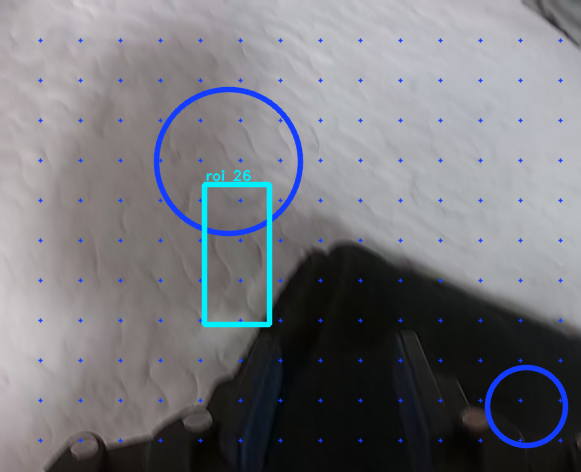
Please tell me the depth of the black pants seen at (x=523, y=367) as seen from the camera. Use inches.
about 6.3in

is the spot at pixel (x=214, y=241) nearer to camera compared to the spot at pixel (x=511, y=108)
yes

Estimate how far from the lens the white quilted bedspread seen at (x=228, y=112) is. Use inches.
about 7.0in

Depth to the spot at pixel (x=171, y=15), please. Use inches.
about 7.5in

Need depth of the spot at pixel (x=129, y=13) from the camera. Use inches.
about 7.3in

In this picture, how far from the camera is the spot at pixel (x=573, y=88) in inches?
about 10.0in

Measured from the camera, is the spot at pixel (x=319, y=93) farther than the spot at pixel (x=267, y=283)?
yes

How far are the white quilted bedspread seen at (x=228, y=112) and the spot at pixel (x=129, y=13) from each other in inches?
about 3.8in

